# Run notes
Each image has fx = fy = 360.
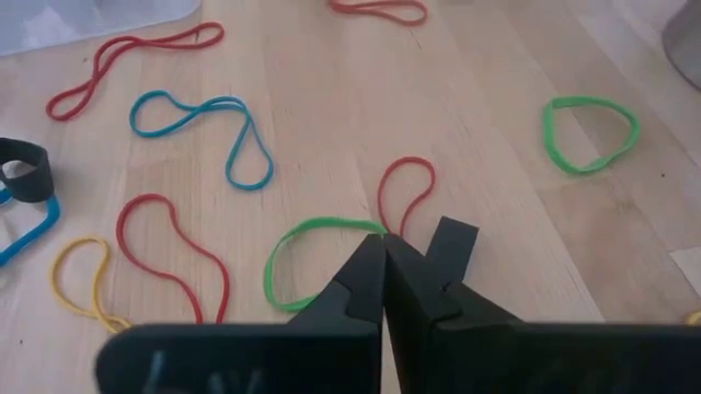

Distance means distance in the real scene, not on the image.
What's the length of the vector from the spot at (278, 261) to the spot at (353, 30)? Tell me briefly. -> Approximately 190mm.
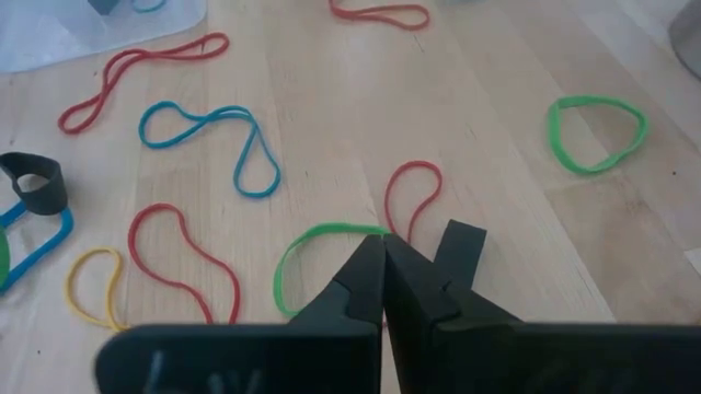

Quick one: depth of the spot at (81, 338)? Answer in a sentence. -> The depth is 177mm.
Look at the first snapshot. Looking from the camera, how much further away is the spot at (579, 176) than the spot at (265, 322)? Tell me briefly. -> Estimated 30mm.
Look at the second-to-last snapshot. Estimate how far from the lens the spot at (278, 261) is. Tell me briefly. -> About 185mm.
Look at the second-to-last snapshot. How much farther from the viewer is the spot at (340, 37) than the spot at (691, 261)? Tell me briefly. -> About 97mm further away.
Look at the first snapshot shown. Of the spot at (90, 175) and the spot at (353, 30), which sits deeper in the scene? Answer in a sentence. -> The spot at (353, 30) is more distant.
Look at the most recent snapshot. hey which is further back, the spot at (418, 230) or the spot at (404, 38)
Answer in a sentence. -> It's the spot at (404, 38).
